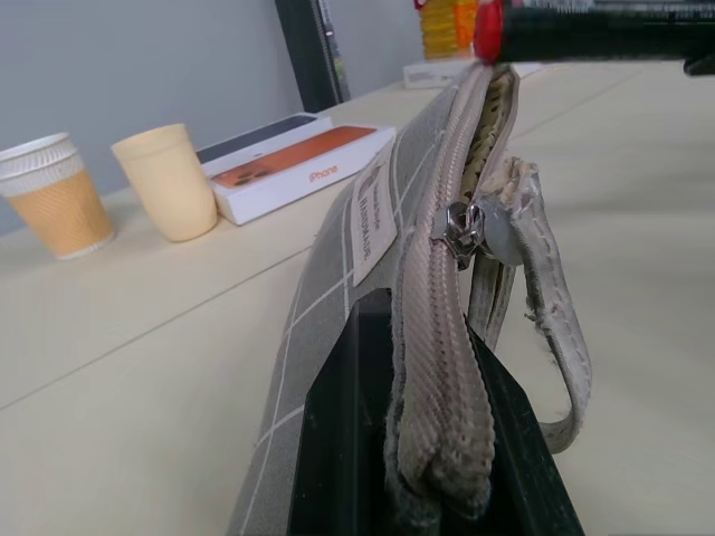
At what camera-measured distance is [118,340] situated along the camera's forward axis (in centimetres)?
25.3

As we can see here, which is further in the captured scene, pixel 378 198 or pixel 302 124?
pixel 302 124

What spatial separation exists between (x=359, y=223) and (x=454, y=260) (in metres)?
0.072

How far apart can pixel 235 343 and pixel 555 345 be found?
6.95 inches

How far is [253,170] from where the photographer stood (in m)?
0.395

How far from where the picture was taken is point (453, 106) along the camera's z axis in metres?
0.104

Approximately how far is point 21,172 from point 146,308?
7.14 inches

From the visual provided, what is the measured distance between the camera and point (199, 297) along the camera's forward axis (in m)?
0.274

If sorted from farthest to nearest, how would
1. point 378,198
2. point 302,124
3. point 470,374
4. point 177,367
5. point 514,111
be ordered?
point 302,124 > point 177,367 > point 378,198 > point 514,111 > point 470,374

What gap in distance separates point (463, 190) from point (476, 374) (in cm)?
4.1

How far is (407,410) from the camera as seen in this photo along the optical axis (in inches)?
2.35

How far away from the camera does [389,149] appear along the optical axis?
15.4 centimetres

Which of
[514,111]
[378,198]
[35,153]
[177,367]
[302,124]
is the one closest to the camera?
[514,111]

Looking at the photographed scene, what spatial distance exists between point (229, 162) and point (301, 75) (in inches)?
22.97

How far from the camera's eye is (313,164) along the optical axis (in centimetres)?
38.0

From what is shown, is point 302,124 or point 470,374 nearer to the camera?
point 470,374

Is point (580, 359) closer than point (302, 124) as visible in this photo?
Yes

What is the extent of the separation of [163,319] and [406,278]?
22.6 centimetres

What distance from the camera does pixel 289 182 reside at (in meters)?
0.372

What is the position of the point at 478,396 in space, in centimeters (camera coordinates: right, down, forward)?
(1.7, 1.7, 6.1)

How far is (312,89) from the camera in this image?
3.078 ft

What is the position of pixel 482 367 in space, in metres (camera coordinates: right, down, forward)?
(0.019, 0.014, 0.066)

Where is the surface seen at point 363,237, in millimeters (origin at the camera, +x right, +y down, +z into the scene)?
(2, -10, 134)
